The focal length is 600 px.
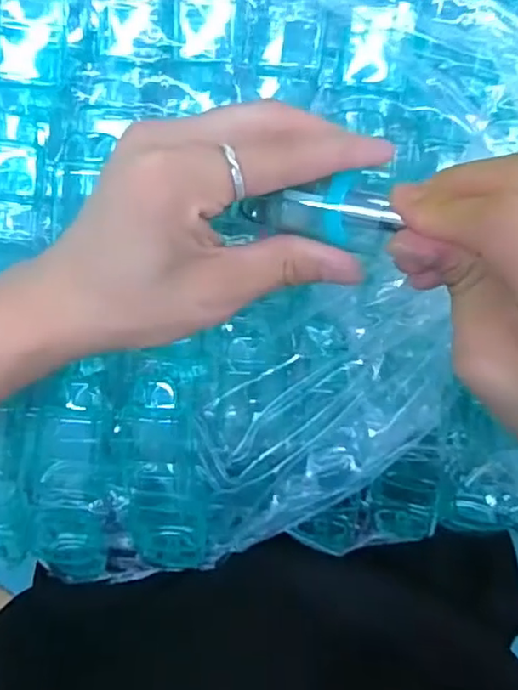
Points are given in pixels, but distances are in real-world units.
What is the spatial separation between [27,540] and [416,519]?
0.21 m

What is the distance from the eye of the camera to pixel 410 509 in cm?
35.7

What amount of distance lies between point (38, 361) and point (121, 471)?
0.09 m

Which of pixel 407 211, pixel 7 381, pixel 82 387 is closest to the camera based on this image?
pixel 407 211

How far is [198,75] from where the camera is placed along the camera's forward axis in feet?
0.94

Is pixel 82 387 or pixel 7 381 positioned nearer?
pixel 7 381

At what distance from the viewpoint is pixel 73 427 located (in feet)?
1.00

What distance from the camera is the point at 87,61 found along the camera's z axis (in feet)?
0.91

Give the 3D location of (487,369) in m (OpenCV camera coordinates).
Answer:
(0.074, 0.007, 0.207)

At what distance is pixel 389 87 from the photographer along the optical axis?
0.29 metres

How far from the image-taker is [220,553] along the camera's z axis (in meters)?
0.33

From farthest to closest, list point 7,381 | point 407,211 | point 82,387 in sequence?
point 82,387
point 7,381
point 407,211

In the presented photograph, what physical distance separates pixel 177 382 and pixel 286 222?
0.10 metres

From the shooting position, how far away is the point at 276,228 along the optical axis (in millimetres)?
251

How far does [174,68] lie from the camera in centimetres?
28.5

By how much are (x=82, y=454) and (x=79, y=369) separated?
0.144 feet

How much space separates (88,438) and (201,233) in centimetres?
14.0

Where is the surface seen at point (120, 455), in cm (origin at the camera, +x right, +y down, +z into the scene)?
(-6.9, 5.3, 30.5)

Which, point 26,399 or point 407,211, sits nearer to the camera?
point 407,211

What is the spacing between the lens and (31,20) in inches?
10.42

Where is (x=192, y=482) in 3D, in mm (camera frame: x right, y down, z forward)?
(-32, 63, 297)

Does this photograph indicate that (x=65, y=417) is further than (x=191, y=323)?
Yes

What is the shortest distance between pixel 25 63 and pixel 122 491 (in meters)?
0.22
